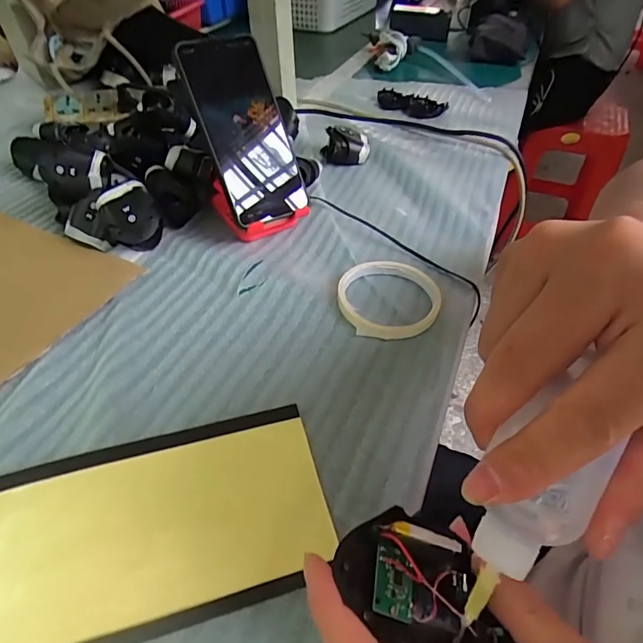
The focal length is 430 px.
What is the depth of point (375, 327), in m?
0.363
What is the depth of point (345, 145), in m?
0.520
